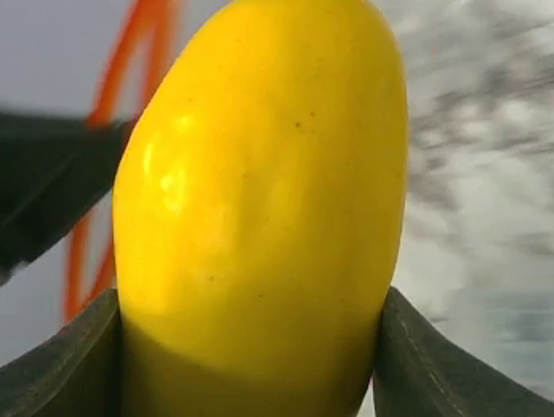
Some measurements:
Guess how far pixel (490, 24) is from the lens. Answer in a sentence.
From where the picture was taken, pixel (490, 24) is about 43.0 centimetres away.
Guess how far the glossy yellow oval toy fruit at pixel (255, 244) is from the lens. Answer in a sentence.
From where the picture was taken, the glossy yellow oval toy fruit at pixel (255, 244) is about 10.3 centimetres away.
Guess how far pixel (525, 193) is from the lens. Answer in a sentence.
From where the picture was taken, pixel (525, 193) is about 38.5 centimetres away.
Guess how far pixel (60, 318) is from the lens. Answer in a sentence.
From where the picture was taken, pixel (60, 318) is about 77.8 centimetres away.
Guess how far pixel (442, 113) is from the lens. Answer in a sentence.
From where the picture was taken, pixel (442, 113) is about 45.8 centimetres away.
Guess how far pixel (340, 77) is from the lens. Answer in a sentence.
From where the picture was taken, pixel (340, 77) is about 10.8 centimetres away.
